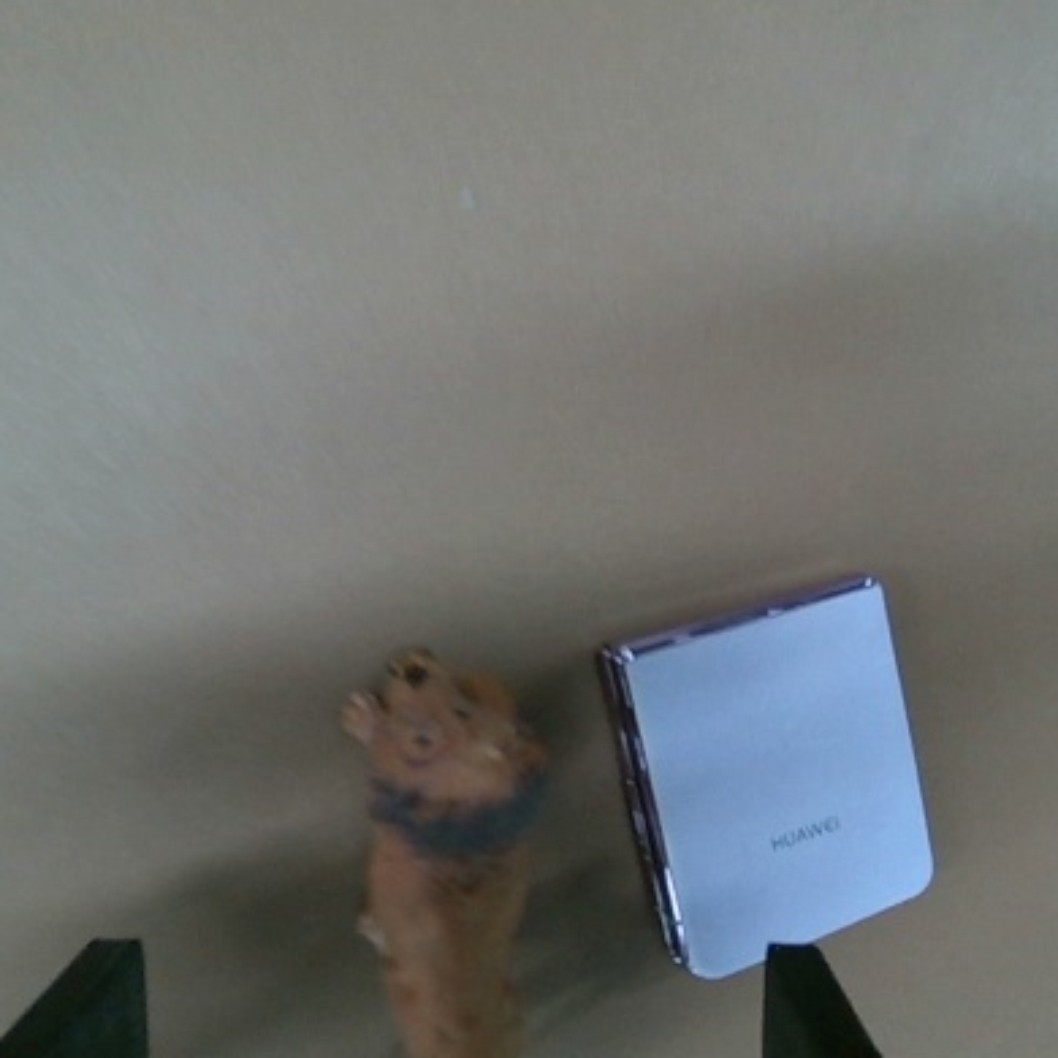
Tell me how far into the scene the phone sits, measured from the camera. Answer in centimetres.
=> 25.9 centimetres
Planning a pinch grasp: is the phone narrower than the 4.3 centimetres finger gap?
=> no
